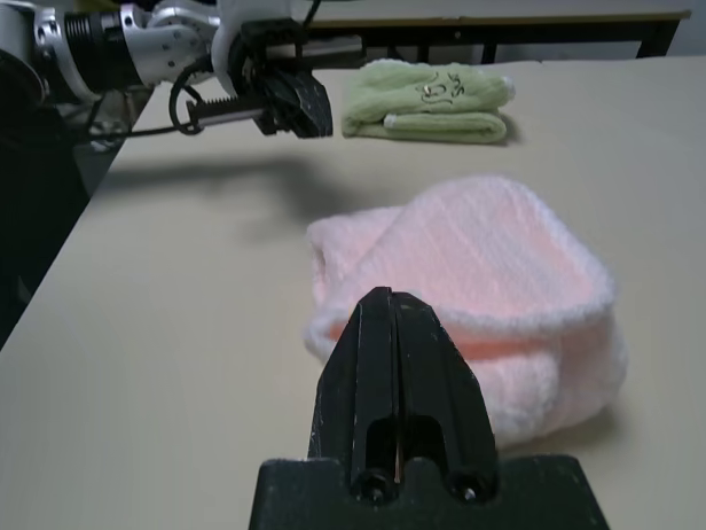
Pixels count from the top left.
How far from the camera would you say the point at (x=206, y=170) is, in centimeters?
39 cm
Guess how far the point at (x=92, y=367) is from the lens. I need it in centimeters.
22 cm
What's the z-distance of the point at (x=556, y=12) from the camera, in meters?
1.10 m
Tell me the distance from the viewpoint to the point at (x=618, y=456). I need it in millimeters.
198 mm
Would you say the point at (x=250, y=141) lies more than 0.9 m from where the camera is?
no
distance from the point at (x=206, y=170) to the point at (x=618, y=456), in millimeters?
353 mm
